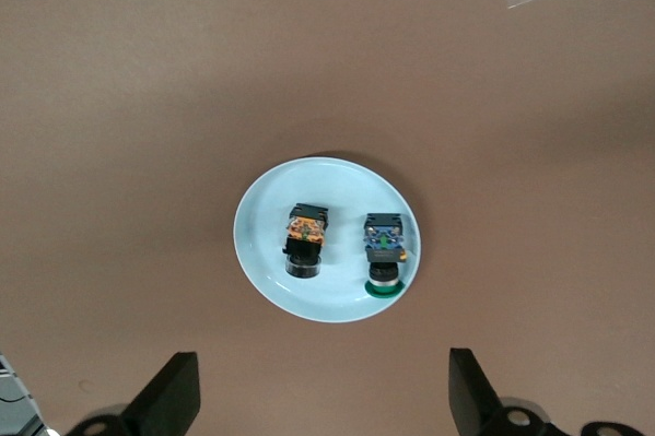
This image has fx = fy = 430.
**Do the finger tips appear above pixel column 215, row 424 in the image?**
Yes

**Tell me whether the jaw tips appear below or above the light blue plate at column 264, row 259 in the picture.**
Below

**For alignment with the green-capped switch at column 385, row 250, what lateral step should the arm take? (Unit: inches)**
Right by 1.6 inches

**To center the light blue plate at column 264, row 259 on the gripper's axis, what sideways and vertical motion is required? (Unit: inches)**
Left by 3.3 inches, down by 1.0 inches

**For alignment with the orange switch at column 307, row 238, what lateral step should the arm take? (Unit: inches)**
Left by 1.3 inches

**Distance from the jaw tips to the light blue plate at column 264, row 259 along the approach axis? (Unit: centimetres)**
About 27.7 centimetres

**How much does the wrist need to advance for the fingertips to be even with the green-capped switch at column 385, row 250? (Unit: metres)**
About 0.228 metres

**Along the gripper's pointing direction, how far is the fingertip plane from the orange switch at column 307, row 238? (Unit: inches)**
About 9.1 inches

